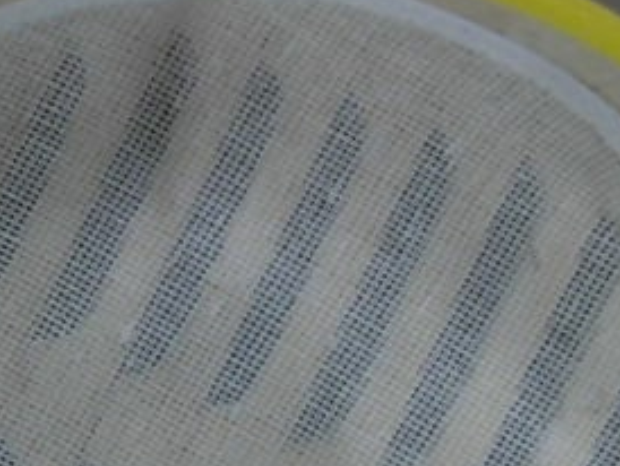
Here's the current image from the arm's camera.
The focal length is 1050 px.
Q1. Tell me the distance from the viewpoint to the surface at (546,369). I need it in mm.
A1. 183 mm

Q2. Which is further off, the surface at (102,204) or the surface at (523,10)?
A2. the surface at (102,204)

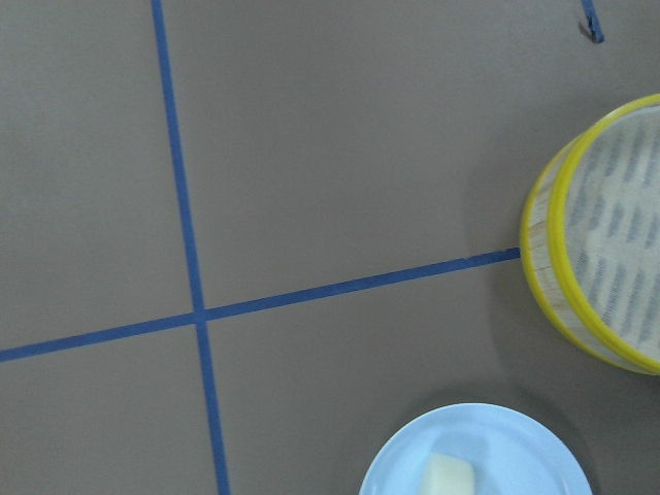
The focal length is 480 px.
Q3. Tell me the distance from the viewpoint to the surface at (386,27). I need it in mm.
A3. 452 mm

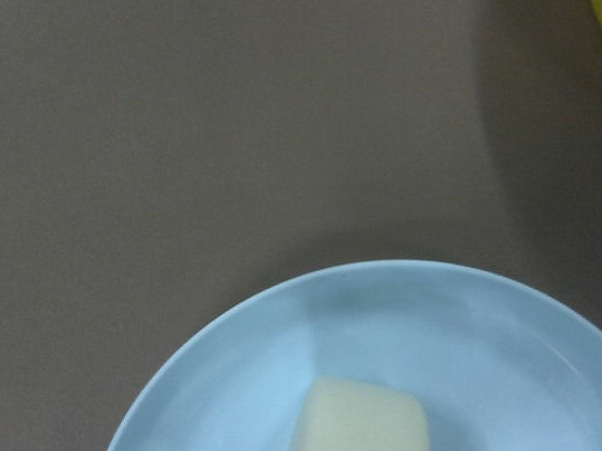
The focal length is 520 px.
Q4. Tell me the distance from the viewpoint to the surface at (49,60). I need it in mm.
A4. 171 mm

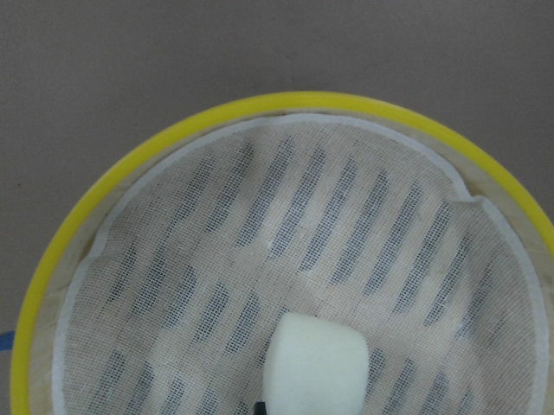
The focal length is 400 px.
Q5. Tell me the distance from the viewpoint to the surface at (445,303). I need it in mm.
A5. 186 mm

